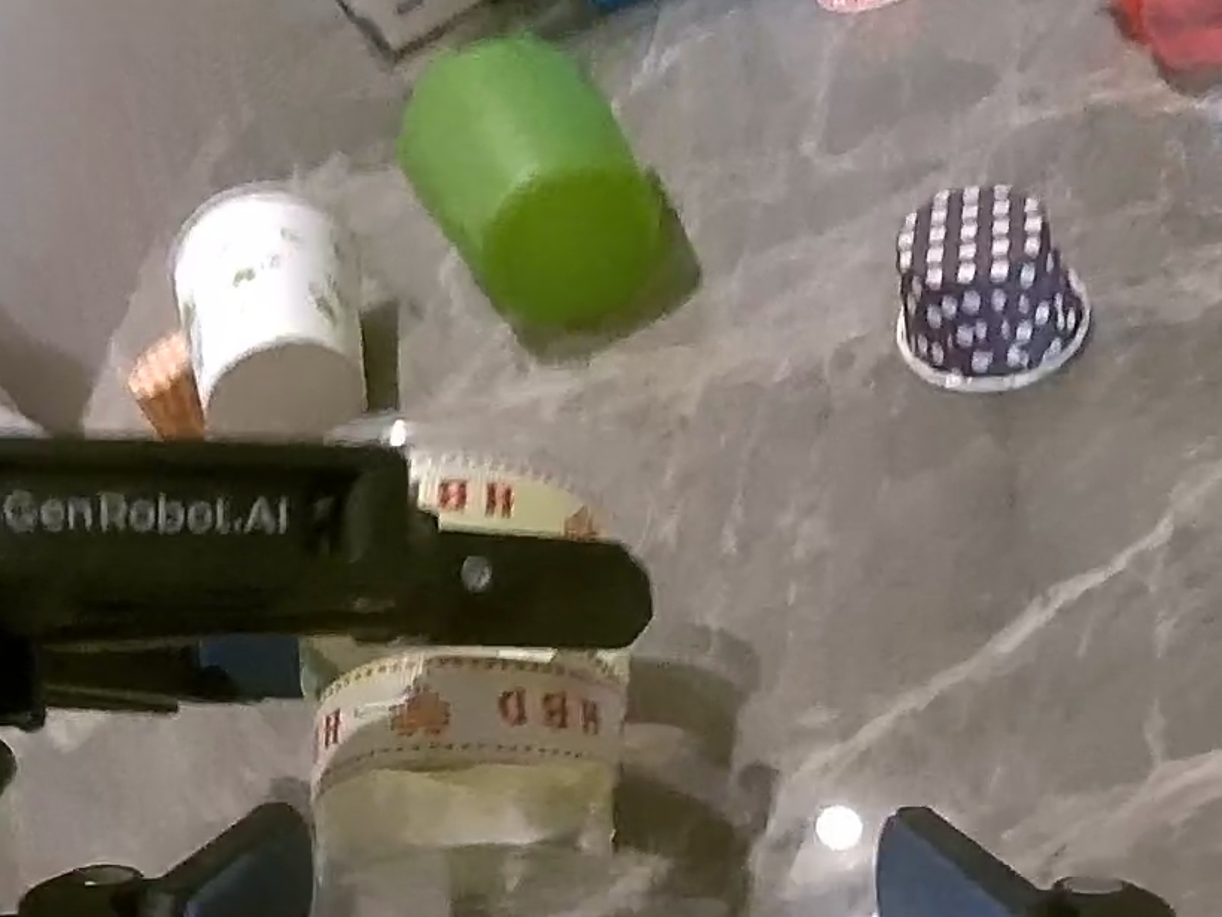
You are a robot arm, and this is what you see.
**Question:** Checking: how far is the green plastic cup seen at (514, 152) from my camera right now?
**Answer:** 30.9 centimetres

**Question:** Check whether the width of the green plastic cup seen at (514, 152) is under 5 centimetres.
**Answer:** No

